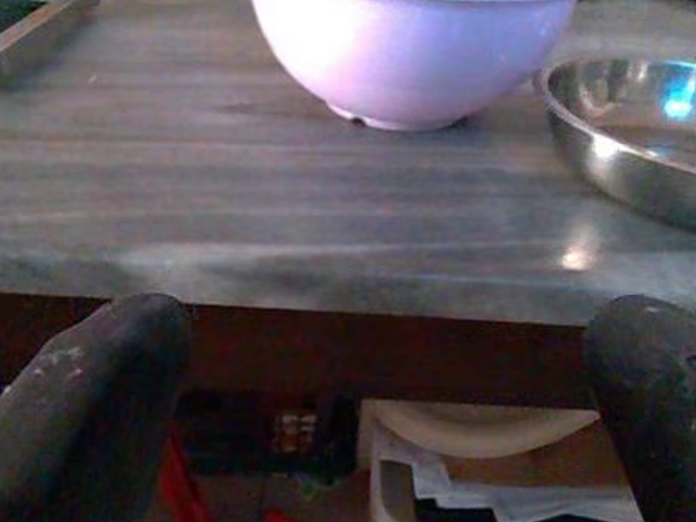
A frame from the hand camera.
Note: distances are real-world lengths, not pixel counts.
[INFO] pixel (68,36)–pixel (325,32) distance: 21.2 cm
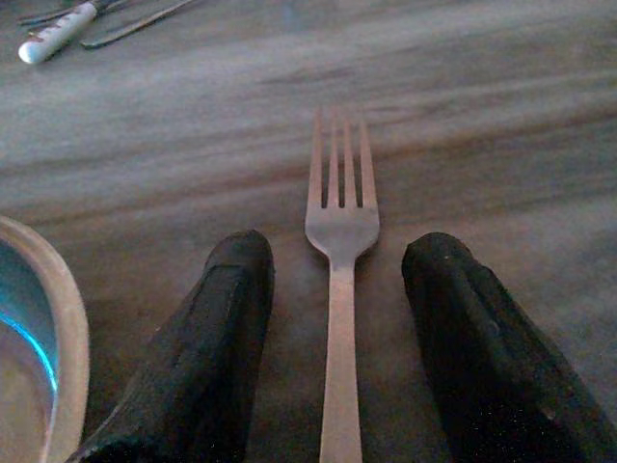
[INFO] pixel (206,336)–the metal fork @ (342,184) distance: 8.4 cm
